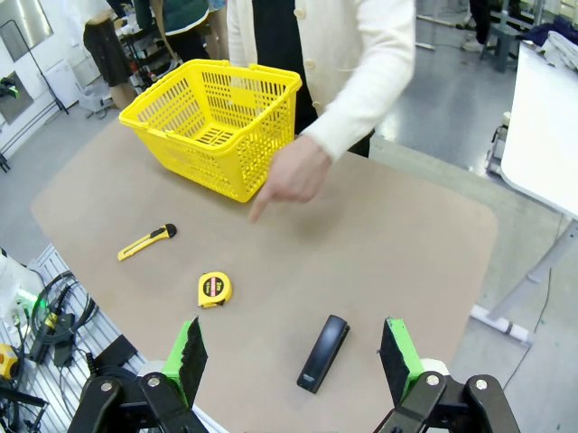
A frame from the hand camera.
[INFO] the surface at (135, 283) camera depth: 0.6 meters
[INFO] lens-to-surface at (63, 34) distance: 2.8 meters
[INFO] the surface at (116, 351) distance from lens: 0.7 meters
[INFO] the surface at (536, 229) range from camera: 1.5 meters
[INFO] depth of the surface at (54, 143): 2.8 meters
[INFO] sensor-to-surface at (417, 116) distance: 2.2 meters
